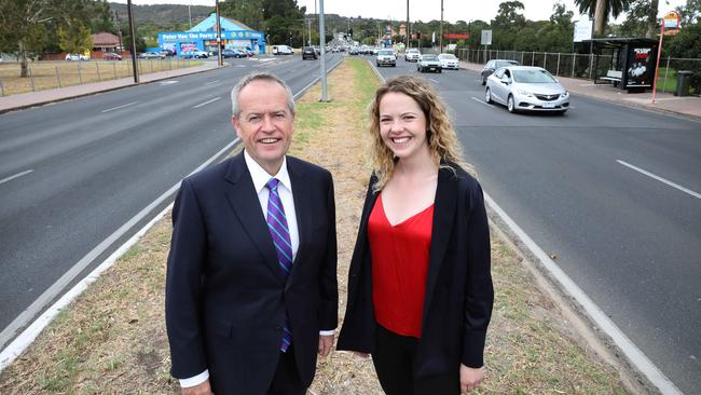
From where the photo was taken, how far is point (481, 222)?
2.21 meters

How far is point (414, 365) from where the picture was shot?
7.72ft

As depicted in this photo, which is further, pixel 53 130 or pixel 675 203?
pixel 53 130

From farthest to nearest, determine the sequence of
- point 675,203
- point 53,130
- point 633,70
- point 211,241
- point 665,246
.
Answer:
point 633,70, point 53,130, point 675,203, point 665,246, point 211,241

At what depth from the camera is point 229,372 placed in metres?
2.17

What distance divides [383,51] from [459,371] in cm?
4595

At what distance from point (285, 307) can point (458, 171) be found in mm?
983

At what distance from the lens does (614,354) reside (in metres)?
3.70

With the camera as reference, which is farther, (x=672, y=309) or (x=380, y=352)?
(x=672, y=309)

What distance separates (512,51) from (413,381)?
4836 centimetres

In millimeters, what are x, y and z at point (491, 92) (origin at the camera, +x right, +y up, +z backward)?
(5322, 3976, -19234)

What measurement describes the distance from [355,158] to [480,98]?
13577 mm

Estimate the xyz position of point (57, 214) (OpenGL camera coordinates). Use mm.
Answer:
(-4066, -232, -7062)

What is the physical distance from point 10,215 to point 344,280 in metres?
5.19

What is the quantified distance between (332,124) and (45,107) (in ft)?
46.1

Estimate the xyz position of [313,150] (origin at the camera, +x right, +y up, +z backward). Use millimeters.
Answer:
(-738, 930, -10086)

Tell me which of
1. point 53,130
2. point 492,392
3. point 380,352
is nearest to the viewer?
point 380,352

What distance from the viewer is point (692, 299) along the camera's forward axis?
15.0ft

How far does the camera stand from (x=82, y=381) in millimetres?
3285

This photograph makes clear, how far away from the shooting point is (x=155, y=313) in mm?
4133

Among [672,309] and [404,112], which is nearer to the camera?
[404,112]

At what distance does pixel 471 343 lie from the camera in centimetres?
224

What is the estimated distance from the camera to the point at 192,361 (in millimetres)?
2078
